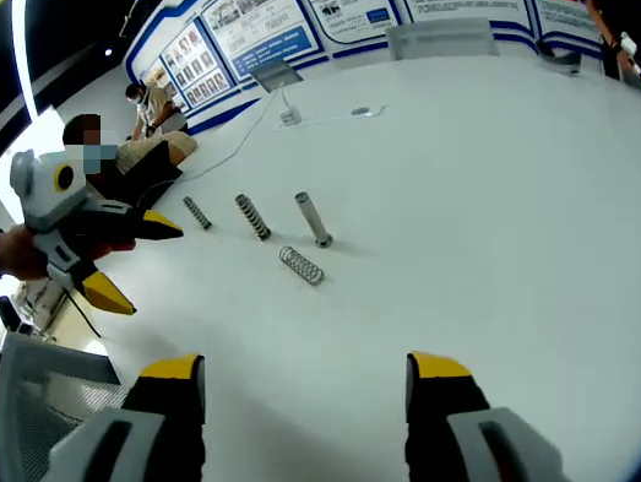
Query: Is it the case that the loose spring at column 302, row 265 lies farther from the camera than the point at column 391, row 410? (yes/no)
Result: Yes.
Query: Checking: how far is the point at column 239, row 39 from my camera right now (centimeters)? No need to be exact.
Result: 199 cm.
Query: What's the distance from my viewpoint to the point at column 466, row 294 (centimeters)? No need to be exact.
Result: 16 cm.
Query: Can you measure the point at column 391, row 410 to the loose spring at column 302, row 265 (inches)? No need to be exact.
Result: 6 in.
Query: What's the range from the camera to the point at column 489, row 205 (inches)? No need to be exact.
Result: 8 in.
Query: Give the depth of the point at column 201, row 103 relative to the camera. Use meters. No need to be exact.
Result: 2.92 m.
